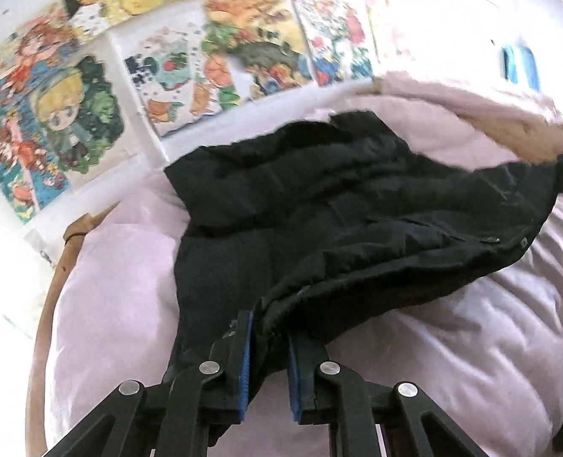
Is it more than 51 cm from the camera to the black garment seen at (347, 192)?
Nope.
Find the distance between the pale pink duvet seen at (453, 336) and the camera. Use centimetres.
16.7 cm.
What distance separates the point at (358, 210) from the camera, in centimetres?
34.7 cm.
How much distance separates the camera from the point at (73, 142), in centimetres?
51.9 cm.
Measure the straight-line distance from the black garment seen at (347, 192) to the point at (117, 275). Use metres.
0.357 m.
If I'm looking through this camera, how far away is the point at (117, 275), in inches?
11.5 in.
